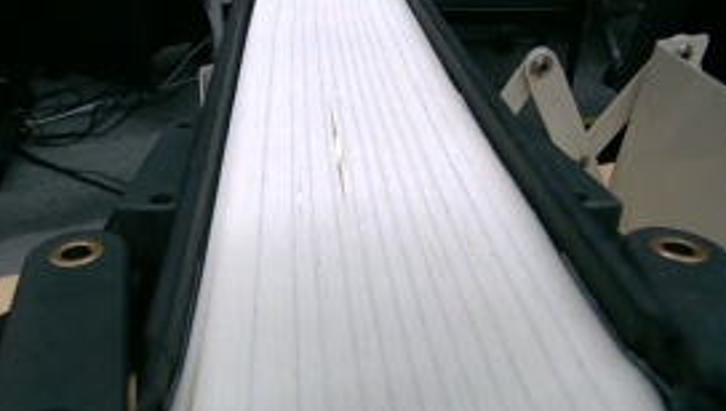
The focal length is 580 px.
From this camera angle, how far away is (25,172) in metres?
1.43

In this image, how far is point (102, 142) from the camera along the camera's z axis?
5.075 ft

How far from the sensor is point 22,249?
1.22m

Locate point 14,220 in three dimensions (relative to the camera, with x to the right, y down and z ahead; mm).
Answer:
(-819, 36, 1291)

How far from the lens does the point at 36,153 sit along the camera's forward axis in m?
1.49

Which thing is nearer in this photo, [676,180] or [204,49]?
[676,180]

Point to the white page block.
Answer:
[369, 212]

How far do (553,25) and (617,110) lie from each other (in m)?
1.16

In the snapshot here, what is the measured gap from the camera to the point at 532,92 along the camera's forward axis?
0.25 m

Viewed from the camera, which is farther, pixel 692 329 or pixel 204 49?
pixel 204 49

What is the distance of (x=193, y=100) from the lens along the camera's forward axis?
1729 mm

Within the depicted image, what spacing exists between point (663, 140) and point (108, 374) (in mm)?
240

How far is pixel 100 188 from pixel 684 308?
4.919 feet

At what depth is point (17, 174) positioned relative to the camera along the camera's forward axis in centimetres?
142.3

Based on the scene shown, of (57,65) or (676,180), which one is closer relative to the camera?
(676,180)

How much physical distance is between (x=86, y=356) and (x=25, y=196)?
1.54 meters

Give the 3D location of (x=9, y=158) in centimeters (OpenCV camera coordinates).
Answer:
(-92.1, -12.0, 142.0)

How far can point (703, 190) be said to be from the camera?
224 mm
